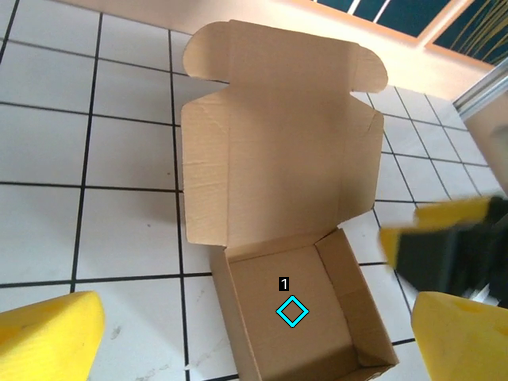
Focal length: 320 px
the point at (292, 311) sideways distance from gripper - right 42 mm
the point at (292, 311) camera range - 352 mm
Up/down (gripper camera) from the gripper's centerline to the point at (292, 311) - down
